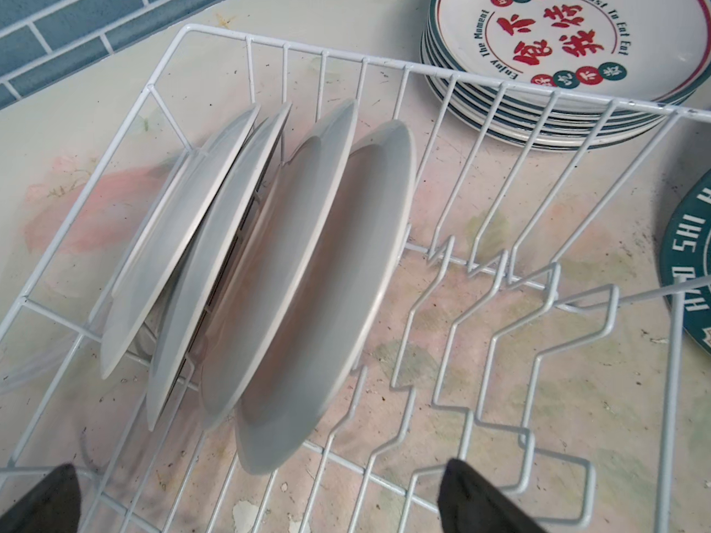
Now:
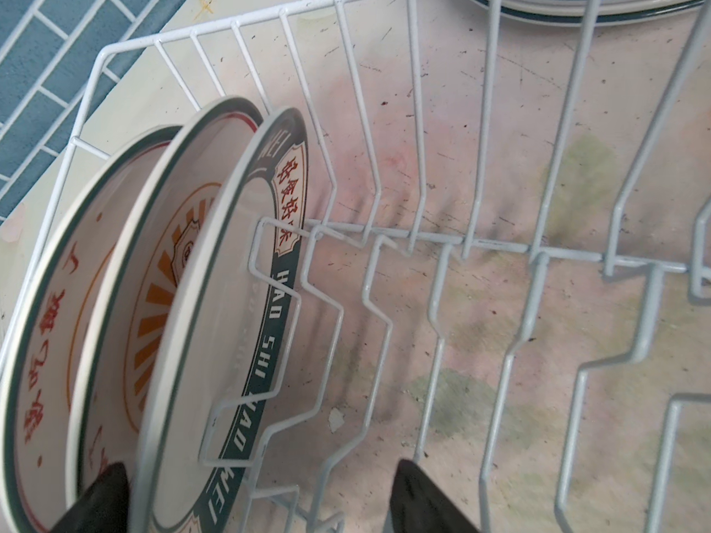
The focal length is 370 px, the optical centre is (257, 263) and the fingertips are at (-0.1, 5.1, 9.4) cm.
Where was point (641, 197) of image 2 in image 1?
[522, 249]
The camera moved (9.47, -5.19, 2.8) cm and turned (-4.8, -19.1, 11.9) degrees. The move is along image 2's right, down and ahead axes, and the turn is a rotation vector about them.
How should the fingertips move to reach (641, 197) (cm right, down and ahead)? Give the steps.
In image 1: (522, 249)
Lens distortion: small
Corrected for the turn = (522, 249) rotated by (4.8, 19.1, -11.9) degrees = (768, 111)
Shift in x = 768 - 641 = 127 px
Pixels from centre = 768 - 257 = 511 px
Depth = (focal length * move right - pixels from centre * move ahead) / shift = (370 * 9.47 - 511 * 2.8) / 127 = (3503.9 - 1430.8) / 127 = 2073.1 / 127 = 16.3 cm
Right of the camera = (x - centre x) * depth / focal length = (641 - 257) * 16.3 / 370 = 16.9 cm
Down from the camera = (y - centre y) * depth / focal length = (197 - 263) * 16.3 / 370 = -2.9 cm
Offset = (right, down, depth) - fingertips = (16.9, -2.9, 16.3) - (-0.1, 5.1, 9.4) = (17.0, -8.0, 6.9) cm
Would closing now pinch that exact spot? no
